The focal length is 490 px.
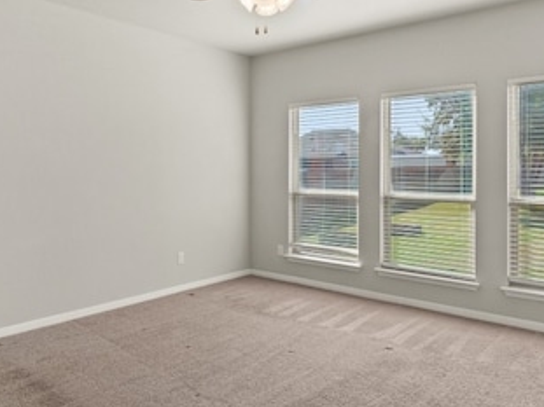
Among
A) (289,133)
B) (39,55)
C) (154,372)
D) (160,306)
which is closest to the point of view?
(154,372)

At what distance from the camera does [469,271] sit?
4752mm

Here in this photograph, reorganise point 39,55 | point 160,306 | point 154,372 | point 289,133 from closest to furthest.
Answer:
point 154,372
point 39,55
point 160,306
point 289,133

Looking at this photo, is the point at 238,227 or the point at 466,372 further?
the point at 238,227

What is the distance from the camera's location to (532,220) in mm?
4409

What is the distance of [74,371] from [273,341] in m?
1.51

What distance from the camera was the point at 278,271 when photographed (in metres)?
6.09

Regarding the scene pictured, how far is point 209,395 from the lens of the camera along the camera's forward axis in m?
2.98

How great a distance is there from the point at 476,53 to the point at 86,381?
13.7 ft

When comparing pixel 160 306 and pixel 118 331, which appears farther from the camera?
pixel 160 306

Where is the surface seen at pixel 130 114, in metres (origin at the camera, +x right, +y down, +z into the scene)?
(-1.42, -0.89, 4.73)

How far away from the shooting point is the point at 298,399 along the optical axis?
3.00 m

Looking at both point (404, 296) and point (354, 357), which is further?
point (404, 296)

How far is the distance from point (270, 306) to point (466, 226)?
200 centimetres

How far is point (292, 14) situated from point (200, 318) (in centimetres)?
291

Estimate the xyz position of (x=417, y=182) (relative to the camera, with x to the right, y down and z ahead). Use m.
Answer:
(1.43, -0.22, 5.04)

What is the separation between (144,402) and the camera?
9.39ft

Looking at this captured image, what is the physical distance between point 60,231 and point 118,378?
1.63m

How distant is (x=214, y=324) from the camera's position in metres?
4.31

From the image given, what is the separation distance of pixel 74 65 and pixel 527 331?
4.54 m

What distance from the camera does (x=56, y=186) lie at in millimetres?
4160

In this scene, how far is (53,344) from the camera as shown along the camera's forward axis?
3693 millimetres

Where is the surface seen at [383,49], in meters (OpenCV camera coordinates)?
(1.13, -1.60, 5.09)
